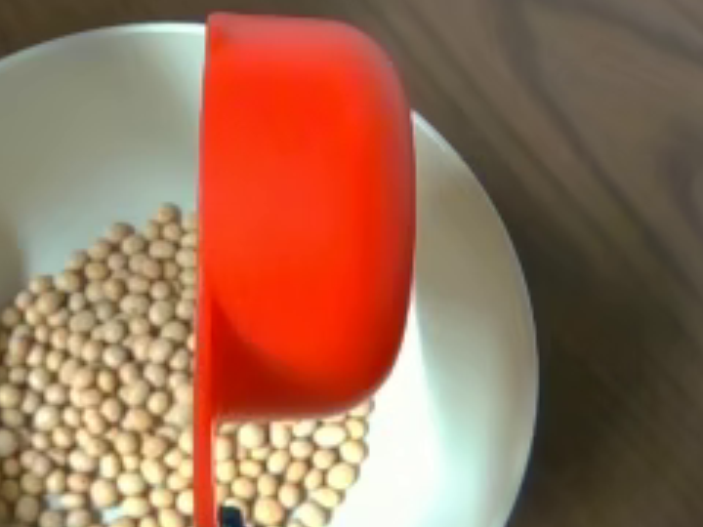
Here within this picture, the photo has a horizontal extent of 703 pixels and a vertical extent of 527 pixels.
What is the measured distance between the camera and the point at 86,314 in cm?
26.3

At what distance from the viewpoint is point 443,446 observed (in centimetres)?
23.3

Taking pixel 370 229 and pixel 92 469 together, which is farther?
pixel 92 469

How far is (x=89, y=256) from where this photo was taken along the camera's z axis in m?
0.27

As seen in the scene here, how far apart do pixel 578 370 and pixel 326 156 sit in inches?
9.08

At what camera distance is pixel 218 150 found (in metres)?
0.10

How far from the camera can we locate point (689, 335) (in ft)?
1.08

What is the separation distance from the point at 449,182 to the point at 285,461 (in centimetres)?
8.6

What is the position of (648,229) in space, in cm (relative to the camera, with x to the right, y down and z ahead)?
(9.8, -1.1, 34.3)

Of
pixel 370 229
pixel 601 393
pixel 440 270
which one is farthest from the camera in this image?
pixel 601 393

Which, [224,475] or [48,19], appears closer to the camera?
[224,475]

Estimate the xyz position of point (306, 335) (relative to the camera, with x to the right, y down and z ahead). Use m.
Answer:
(-0.005, 0.008, 0.105)

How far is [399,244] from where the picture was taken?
0.358 ft

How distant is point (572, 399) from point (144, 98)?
16.5cm

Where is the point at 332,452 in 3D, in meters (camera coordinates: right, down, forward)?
(-0.006, 0.051, 0.258)

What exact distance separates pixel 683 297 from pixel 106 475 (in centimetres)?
19.9

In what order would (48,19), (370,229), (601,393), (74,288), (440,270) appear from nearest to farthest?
(370,229), (440,270), (74,288), (601,393), (48,19)

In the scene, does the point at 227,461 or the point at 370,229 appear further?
the point at 227,461

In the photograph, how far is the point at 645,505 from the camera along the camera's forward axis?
0.30 meters

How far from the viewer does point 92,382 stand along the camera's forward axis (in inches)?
9.91

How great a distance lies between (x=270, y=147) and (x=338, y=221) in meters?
0.01

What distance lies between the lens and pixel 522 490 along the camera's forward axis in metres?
0.30

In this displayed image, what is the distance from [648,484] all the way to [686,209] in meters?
0.10
